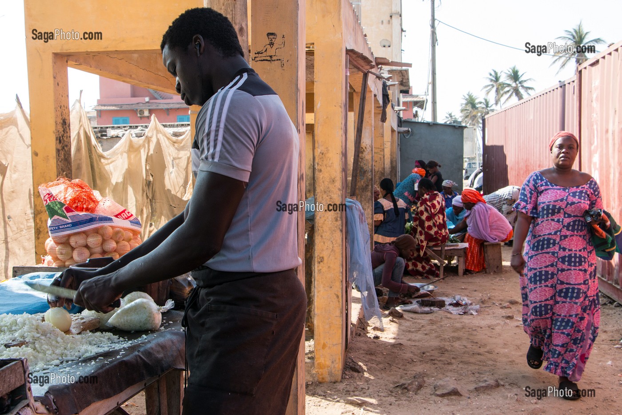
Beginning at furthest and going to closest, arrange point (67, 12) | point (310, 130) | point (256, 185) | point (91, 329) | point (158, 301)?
point (310, 130) > point (67, 12) > point (158, 301) > point (91, 329) > point (256, 185)

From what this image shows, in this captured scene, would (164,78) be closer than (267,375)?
No

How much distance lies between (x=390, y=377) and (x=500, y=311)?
8.98 feet

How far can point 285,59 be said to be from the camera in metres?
2.48

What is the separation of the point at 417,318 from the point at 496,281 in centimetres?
258

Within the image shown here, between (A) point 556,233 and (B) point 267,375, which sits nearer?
(B) point 267,375

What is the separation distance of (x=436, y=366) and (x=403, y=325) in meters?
1.34

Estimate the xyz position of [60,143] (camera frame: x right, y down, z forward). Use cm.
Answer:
(-267, -68, 535)

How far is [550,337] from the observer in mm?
3920

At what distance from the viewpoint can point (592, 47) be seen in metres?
6.09

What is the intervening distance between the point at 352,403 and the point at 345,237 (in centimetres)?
145

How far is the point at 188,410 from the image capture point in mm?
1486

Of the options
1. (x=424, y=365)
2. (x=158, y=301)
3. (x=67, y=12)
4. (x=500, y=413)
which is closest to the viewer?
(x=158, y=301)

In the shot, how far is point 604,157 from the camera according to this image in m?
6.46

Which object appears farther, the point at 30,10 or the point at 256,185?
the point at 30,10

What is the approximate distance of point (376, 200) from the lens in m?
8.84

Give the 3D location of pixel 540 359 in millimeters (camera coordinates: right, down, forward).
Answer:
(1847, 1217, 4023)

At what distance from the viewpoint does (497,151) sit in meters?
15.3

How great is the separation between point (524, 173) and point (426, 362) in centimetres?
880

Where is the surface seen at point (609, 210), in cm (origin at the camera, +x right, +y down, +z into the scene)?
(379, 4, 635)

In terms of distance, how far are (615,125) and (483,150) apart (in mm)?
11272

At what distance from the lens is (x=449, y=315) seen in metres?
6.29

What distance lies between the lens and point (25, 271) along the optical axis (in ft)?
10.9
